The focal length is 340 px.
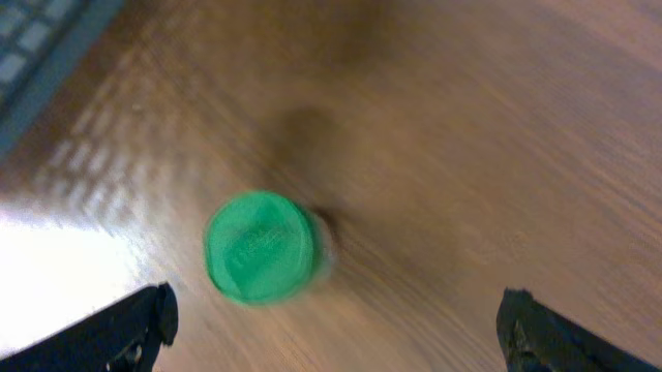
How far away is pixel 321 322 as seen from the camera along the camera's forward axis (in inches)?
10.11

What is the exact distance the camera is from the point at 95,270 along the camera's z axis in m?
0.306

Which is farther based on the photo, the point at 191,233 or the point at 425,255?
the point at 191,233

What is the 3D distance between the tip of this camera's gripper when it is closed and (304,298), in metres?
0.178

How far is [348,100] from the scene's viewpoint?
289 mm

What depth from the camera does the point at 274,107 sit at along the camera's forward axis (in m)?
0.302

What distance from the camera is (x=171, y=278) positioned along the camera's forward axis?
28.9cm

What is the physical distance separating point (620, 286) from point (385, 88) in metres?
0.220

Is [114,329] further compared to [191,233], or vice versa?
[191,233]

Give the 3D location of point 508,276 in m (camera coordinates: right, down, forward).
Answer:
(0.129, 0.065, 0.238)

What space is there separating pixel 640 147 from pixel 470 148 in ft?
0.378

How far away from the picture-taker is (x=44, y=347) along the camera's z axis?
6.1cm

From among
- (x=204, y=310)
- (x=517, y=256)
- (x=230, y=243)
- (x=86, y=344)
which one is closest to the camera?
(x=86, y=344)

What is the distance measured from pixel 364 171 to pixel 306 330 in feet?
0.435

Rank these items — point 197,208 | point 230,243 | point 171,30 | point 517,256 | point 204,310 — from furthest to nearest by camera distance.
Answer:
point 171,30, point 197,208, point 204,310, point 517,256, point 230,243

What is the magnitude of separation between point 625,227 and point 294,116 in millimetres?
261

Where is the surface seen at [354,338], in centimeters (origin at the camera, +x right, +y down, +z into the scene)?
(2.0, 11.5, 25.0)

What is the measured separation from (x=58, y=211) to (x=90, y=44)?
183 millimetres

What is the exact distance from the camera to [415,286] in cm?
24.9

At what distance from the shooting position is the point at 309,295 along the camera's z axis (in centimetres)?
26.3

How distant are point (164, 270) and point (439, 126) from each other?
0.862 feet

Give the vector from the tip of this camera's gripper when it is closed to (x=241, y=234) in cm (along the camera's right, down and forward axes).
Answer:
(-5.0, -0.6, 10.0)

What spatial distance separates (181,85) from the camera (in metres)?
0.328

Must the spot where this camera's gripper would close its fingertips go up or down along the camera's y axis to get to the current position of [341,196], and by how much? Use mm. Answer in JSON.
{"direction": "up", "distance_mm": 25}

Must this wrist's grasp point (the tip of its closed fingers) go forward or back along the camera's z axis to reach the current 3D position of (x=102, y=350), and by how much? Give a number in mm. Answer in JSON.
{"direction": "back", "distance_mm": 24}

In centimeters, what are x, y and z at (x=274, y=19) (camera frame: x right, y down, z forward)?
(-5.1, -16.0, 32.2)

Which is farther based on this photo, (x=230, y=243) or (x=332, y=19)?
(x=332, y=19)
